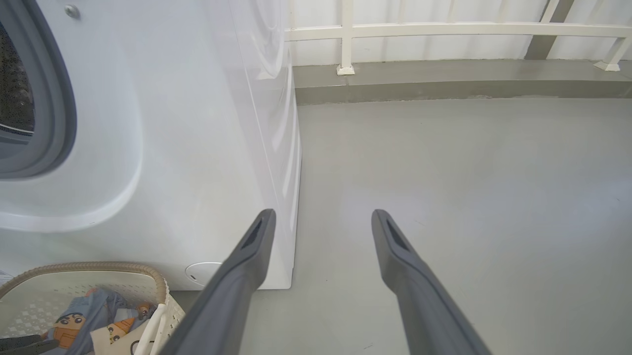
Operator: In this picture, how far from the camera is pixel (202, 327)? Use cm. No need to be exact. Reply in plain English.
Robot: From the viewpoint of this photo, pixel (202, 327) is 5 centimetres away.
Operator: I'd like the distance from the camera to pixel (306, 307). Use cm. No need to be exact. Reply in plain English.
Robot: The estimated depth of pixel (306, 307) from the camera is 41 centimetres.
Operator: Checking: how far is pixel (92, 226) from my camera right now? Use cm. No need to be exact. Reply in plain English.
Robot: The distance from the camera to pixel (92, 226) comes out to 29 centimetres.
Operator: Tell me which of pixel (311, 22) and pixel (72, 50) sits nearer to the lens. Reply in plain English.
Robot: Between pixel (311, 22) and pixel (72, 50), the lens is nearest to pixel (72, 50).
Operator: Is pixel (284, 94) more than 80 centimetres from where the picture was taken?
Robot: No
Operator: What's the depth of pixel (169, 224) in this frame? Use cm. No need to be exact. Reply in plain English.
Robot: The z-distance from the camera to pixel (169, 224) is 28 centimetres.
